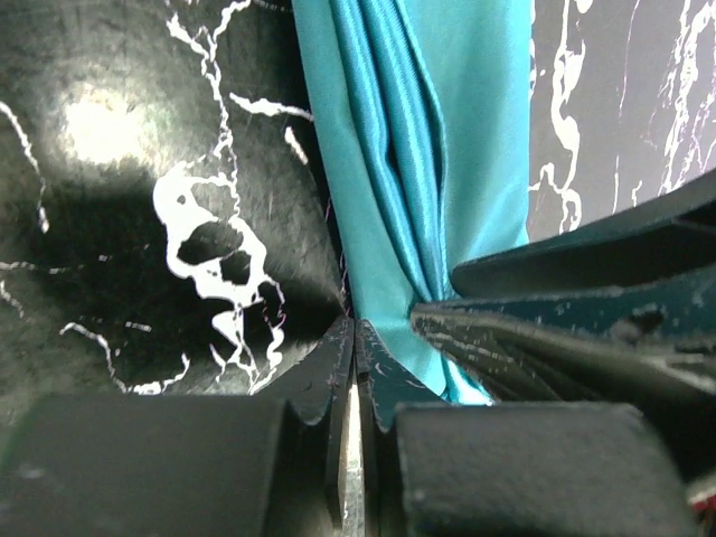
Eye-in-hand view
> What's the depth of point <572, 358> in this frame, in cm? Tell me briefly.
Along the camera's viewing axis, point <572, 358> is 9cm out.
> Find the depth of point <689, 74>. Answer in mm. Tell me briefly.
The depth of point <689, 74> is 267mm.
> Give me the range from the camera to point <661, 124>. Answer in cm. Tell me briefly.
The camera is separated from point <661, 124> by 27cm.
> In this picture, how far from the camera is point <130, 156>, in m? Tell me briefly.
The distance between the lens and point <130, 156> is 0.10m.
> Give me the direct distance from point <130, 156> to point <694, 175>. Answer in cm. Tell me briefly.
In the real scene, point <130, 156> and point <694, 175> are separated by 38cm, point to point.
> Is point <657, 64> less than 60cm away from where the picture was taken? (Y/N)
Y
